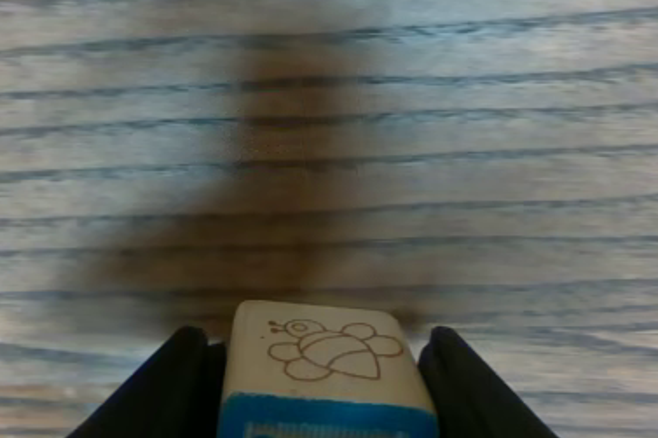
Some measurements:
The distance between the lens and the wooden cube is 0.073m.
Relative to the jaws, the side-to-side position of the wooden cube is 0.005m right.
